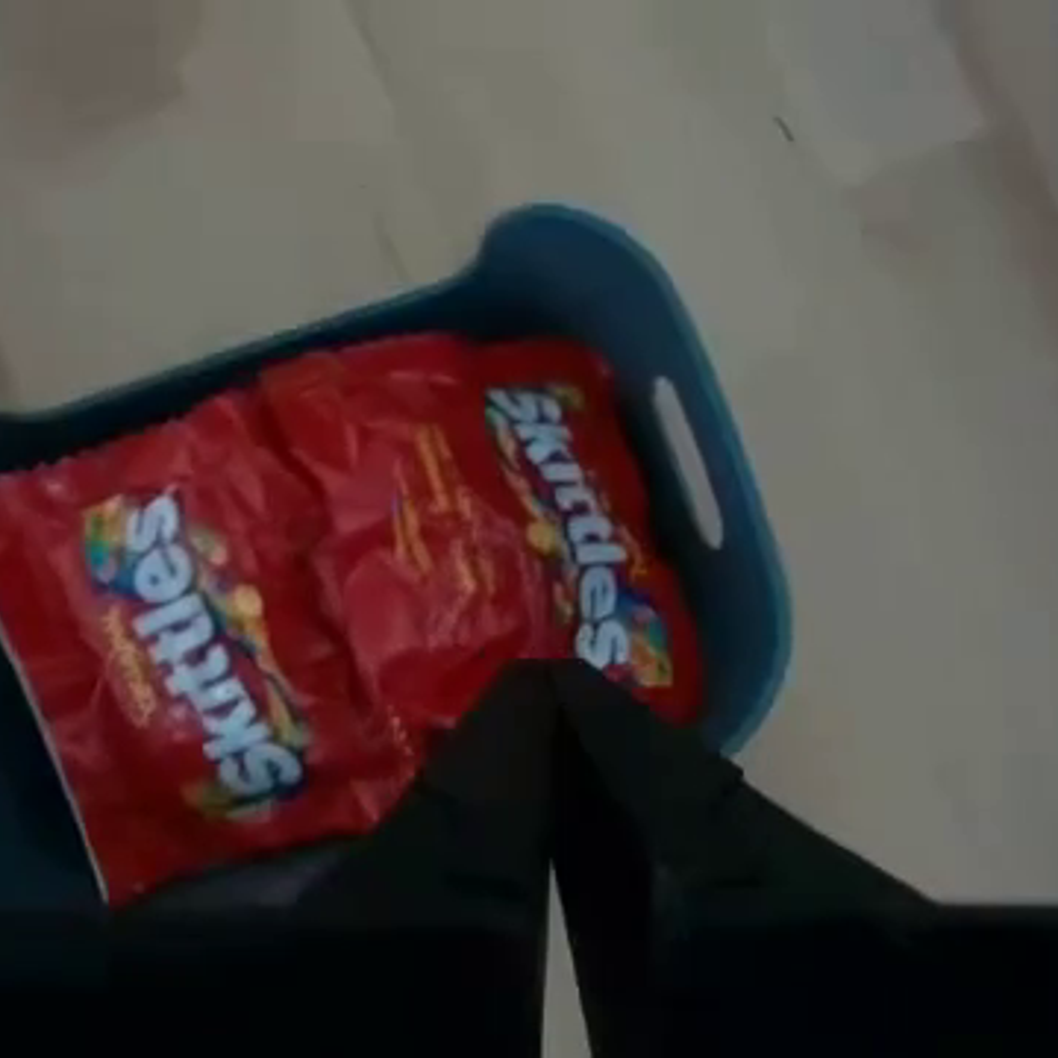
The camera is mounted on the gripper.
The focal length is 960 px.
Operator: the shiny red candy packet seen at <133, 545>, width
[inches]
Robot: 2.2
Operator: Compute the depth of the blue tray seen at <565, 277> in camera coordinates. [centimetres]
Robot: 17.5
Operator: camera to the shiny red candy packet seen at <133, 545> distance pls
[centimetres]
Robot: 16.7
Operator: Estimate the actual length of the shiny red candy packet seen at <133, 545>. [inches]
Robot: 3.1
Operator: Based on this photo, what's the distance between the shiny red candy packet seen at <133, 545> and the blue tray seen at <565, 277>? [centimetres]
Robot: 9.2
